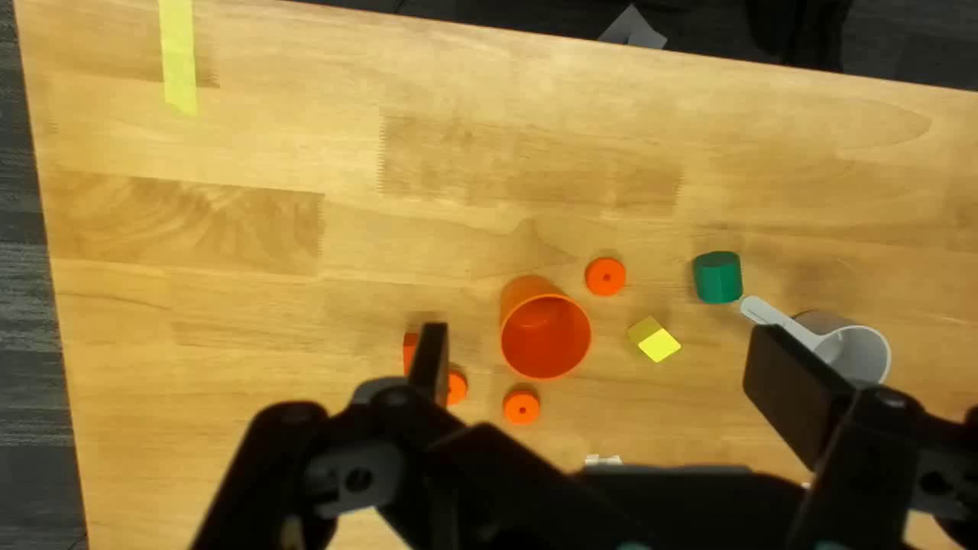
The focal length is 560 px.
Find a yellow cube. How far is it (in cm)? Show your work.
Pixel: (650, 337)
Endpoints: (637, 323), (669, 355)
Span in the image = sqrt((669 - 637)**2 + (355 - 323)**2) = 45 px
Physical span ~ 4.1 cm
Distance from the camera = focal length * physical span / span in the image = 560 * 4.1 / 45 = 51.0 cm
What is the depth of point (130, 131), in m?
0.45
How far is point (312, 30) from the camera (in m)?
0.44
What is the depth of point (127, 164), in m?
0.46
